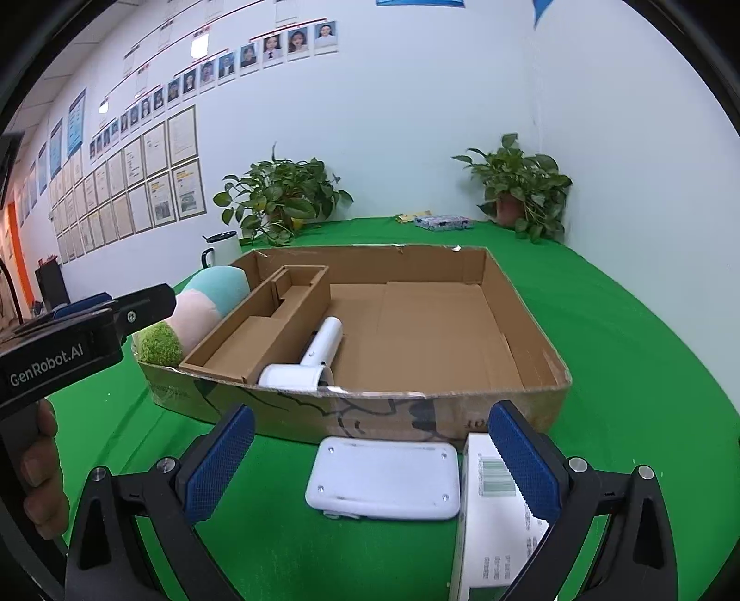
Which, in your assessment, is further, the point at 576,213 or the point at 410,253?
the point at 576,213

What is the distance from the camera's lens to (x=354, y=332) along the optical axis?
380 mm

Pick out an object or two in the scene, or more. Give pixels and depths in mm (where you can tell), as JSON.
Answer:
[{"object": "pastel plush toy", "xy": [194, 310], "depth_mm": 263}, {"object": "cardboard insert", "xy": [259, 333], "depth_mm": 303}, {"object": "white hair dryer", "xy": [310, 361]}, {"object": "shallow cardboard box", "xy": [523, 342], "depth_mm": 278}, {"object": "barcode", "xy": [497, 478], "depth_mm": 155}]

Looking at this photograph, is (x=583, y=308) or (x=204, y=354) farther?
(x=583, y=308)

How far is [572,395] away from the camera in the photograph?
25.5 cm

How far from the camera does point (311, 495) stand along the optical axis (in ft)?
0.547

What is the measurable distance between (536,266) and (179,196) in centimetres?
169.8

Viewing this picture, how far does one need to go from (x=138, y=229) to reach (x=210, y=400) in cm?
186.9

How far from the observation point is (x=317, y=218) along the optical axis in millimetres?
1209

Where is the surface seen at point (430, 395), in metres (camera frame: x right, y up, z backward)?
(0.039, -0.050, -0.187)

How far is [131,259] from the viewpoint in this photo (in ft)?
4.649

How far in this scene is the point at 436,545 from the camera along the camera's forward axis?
0.481 ft

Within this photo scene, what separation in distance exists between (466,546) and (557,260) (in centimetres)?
78.2

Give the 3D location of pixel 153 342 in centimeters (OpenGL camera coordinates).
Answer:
(-21.2, -2.0, -21.6)

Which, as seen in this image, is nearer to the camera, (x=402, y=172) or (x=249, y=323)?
(x=249, y=323)

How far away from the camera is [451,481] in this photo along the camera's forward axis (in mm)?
171

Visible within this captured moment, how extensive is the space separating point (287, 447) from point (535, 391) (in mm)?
207

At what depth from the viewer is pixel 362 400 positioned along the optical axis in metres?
0.196
